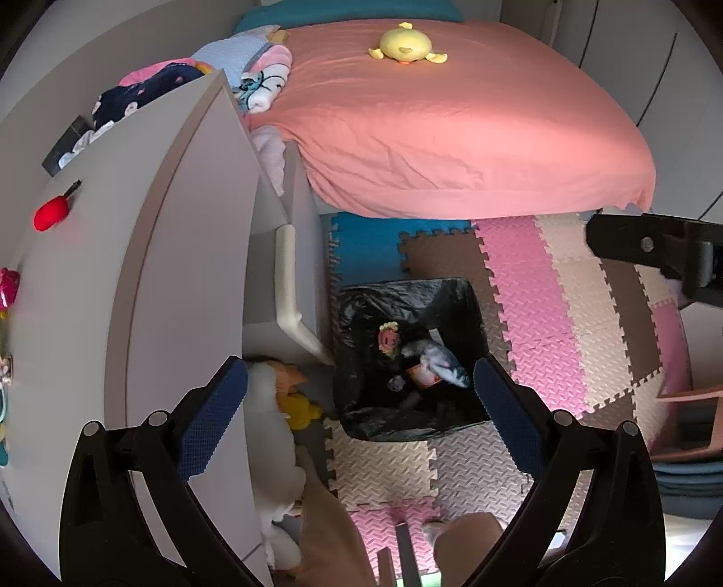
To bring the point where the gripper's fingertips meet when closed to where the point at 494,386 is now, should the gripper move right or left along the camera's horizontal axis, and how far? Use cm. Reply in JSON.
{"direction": "right", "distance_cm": 4.7}

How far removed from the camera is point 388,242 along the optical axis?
96.1cm

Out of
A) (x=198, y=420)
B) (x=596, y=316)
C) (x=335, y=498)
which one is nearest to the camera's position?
(x=198, y=420)

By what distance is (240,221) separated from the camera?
0.966ft

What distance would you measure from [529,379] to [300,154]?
92.6 cm

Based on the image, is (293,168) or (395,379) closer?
(293,168)

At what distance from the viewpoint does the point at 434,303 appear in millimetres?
693

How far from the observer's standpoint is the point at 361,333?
0.693 metres

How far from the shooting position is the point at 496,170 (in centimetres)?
71.6

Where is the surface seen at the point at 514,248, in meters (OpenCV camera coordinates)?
(0.553, -0.147, 0.902)

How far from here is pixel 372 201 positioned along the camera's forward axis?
804 mm

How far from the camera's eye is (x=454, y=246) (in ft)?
3.042

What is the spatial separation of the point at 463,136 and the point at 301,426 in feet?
3.003

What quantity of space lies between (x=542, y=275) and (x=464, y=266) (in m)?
0.309

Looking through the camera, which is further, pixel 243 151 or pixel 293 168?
pixel 293 168

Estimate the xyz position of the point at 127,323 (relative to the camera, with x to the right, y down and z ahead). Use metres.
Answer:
(-0.128, 0.018, 0.110)

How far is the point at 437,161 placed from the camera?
691 millimetres

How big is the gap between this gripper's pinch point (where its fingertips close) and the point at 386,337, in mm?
641

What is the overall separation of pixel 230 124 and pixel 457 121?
584 mm

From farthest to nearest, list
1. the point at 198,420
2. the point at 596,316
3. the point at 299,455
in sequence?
the point at 596,316 > the point at 299,455 > the point at 198,420

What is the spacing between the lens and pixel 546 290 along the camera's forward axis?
828 mm

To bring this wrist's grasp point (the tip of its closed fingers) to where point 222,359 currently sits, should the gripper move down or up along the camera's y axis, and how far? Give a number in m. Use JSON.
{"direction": "down", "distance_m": 0.028}

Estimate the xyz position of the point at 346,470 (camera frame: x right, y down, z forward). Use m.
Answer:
(-0.046, 0.505, 0.659)

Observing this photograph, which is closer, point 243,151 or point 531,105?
point 243,151

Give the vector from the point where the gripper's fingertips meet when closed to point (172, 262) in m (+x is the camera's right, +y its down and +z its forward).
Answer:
(-0.132, -0.053, 0.031)

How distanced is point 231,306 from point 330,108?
585 millimetres

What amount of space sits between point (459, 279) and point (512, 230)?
488 mm
